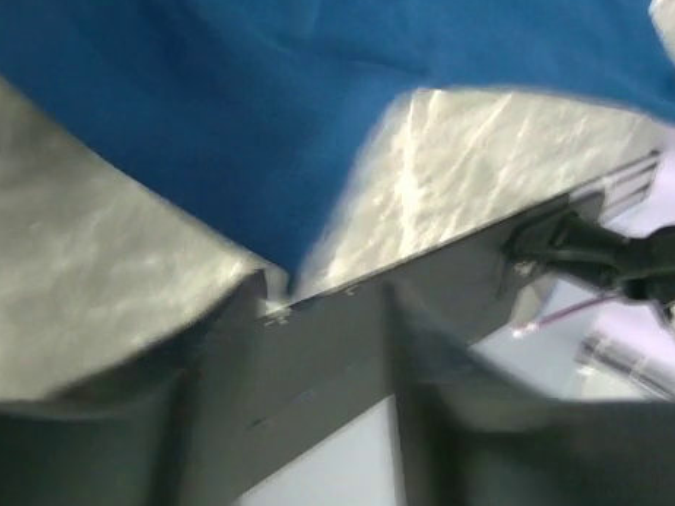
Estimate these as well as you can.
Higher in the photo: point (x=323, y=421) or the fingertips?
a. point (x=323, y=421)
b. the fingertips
b

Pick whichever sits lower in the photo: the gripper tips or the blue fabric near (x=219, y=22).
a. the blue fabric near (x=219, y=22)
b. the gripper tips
b

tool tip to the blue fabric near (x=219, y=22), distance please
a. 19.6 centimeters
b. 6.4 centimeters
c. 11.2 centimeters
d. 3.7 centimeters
c

